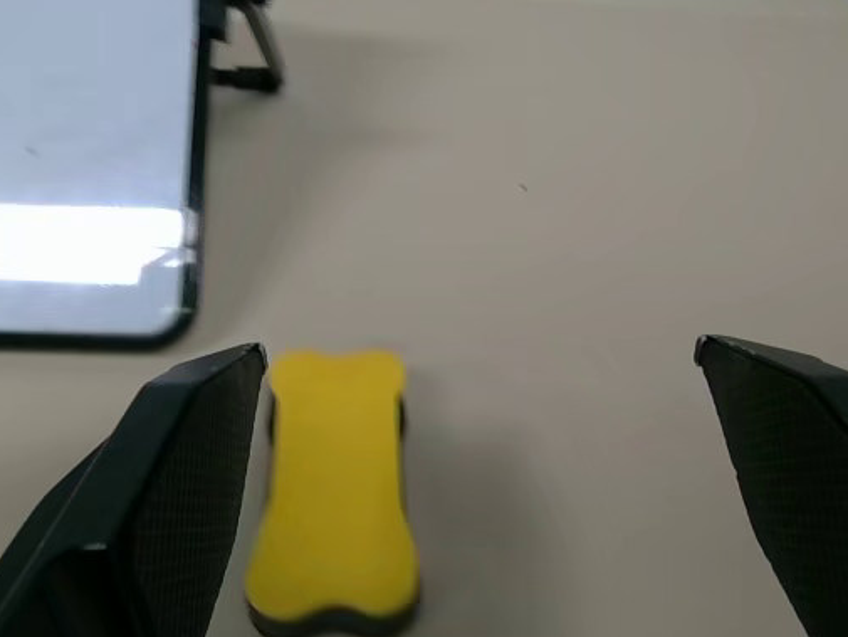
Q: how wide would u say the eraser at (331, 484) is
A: Approximately 3.3 cm.
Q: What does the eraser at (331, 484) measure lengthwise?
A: Approximately 7.1 cm.
